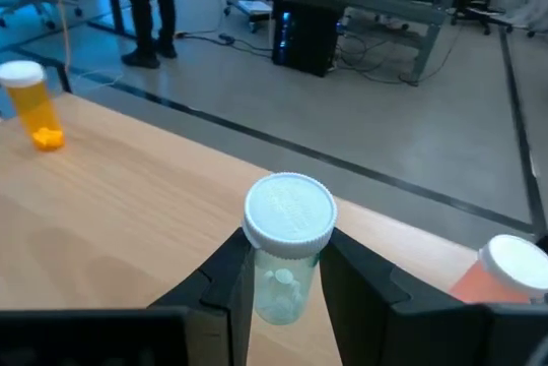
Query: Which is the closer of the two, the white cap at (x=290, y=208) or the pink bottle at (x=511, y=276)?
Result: white cap
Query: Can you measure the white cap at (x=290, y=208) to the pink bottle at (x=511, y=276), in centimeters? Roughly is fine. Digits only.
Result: 11
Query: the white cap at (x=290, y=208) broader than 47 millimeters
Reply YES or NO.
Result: NO.
